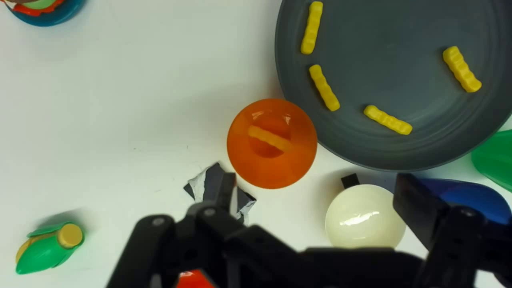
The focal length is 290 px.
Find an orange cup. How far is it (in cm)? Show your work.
Position in the image: (272, 172)
Opposite edges: (231, 123), (312, 164)
Size in the image = √((312 − 231)² + (164 − 123)²) = 91 px
Physical size ≈ 7.7 cm
Distance = focal length × physical size ÷ size in the image = 290 × 7.7 ÷ 91 = 24.5 cm
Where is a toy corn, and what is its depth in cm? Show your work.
Position in the image: (50, 248)
Opposite edges: (43, 228), (53, 267)
Size in the image = √((53 − 43)² + (267 − 228)²) = 40 px
Physical size ≈ 4.4 cm
Distance = focal length × physical size ÷ size in the image = 290 × 4.4 ÷ 40 = 31.9 cm
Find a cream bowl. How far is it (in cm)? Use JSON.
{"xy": [365, 217], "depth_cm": 32.3}
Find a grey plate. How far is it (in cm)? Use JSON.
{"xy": [384, 60], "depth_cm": 31.5}
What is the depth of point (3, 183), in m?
0.343
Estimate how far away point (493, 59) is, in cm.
30.9
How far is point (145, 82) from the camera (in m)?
0.326
